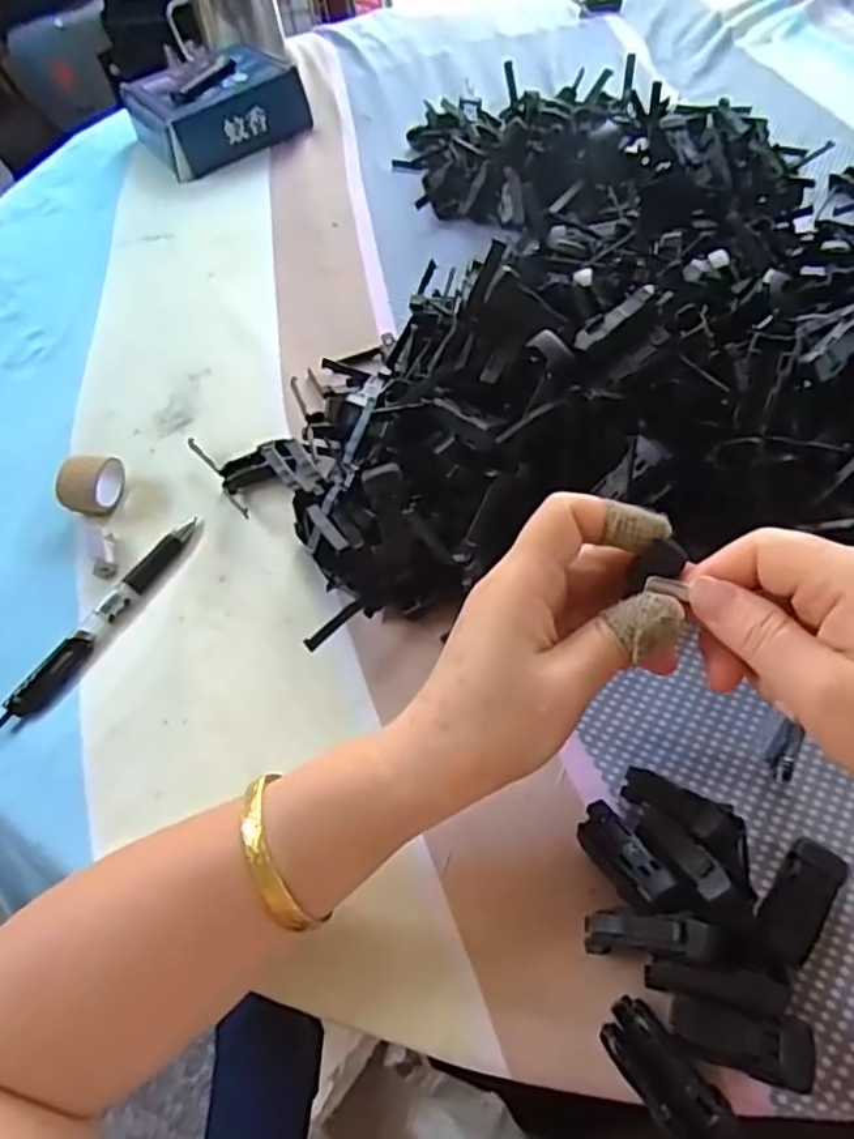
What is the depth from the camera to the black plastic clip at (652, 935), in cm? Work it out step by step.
Edge pixels: (584, 929), (721, 940)
True span across the view: about 5.0 cm
Span in the image = sqrt((721 - 584)^2 + (940 - 929)^2) = 137 px
Focal length: about 740 px
Distance from the camera = focal length * true span / span in the image = 740 * 5.0 / 137 = 27.0 cm
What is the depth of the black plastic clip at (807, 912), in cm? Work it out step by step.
Edge pixels: (828, 849), (771, 962)
True span across the view: about 4.8 cm
Span in the image = sqrt((828 - 771)^2 + (962 - 849)^2) = 127 px
Distance from the camera = focal length * true span / span in the image = 740 * 4.8 / 127 = 28.0 cm
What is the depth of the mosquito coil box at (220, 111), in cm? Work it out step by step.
Edge pixels: (138, 139), (299, 75)
True span across the view: about 17.0 cm
Span in the image = sqrt((299 - 138)^2 + (139 - 75)^2) = 173 px
Distance from the camera = focal length * true span / span in the image = 740 * 17.0 / 173 = 72.7 cm
